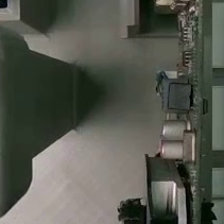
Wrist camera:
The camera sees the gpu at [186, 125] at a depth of 14.3cm.
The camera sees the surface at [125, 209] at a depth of 14.3cm.
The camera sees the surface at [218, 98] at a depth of 19.8cm.
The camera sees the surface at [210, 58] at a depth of 19.4cm.
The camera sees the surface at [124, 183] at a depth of 19.9cm.
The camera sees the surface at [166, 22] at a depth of 18.3cm.
